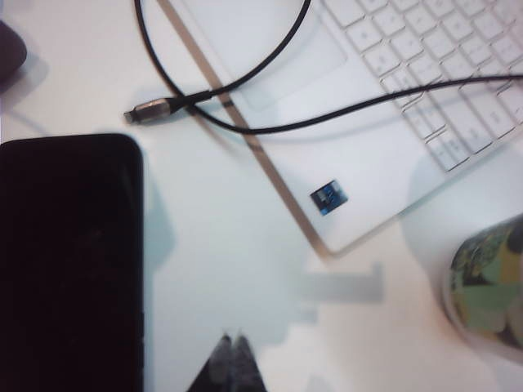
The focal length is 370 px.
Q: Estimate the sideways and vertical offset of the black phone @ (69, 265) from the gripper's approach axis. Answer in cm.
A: Left by 9.2 cm and down by 4.7 cm
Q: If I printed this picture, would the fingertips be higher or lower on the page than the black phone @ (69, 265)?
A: Lower
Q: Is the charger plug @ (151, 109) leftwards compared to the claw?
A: Yep
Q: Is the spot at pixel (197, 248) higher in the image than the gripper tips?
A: Yep
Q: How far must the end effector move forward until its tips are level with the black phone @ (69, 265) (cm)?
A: 7.8 cm
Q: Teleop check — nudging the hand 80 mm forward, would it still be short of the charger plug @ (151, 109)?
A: Yep
